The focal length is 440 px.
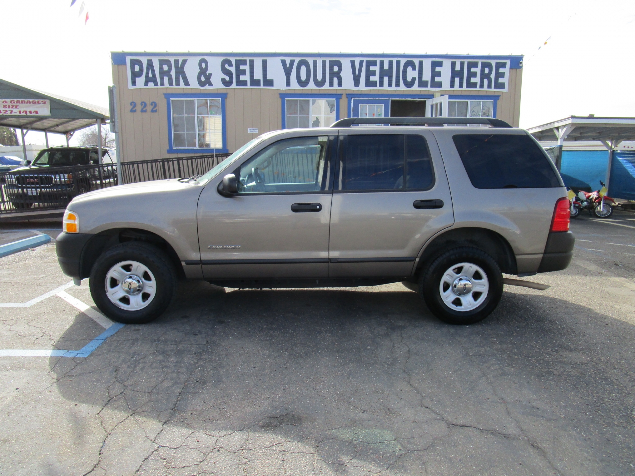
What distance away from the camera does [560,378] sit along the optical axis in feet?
10.9

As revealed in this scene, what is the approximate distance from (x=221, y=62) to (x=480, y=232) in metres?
10.3

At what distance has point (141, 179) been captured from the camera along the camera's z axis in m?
12.6

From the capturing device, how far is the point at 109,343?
12.7 ft

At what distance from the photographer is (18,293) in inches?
210

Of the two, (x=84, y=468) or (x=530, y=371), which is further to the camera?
(x=530, y=371)

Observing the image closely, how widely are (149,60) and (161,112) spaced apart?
1.42 m

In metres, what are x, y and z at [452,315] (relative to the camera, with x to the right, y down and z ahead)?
(1.31, 0.75, 4.25)

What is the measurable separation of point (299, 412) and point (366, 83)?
11.2 meters

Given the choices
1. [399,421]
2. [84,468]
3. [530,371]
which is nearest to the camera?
[84,468]

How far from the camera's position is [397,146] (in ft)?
14.0

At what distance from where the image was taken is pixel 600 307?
4.96 meters

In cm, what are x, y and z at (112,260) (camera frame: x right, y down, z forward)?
(-192, 21, 410)

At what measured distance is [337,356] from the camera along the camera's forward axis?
3.65 metres

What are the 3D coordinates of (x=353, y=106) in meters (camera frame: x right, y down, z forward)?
(1.01, -3.75, 12.54)

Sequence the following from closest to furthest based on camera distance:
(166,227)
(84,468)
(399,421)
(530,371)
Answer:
(84,468), (399,421), (530,371), (166,227)

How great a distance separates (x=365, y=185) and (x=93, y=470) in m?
3.02

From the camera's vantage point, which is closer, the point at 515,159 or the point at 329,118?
the point at 515,159

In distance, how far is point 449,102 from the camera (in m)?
12.6

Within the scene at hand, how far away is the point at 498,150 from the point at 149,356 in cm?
369

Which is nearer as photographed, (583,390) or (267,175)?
(583,390)

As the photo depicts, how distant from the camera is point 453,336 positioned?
4.10 meters

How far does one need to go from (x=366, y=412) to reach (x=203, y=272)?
6.86ft
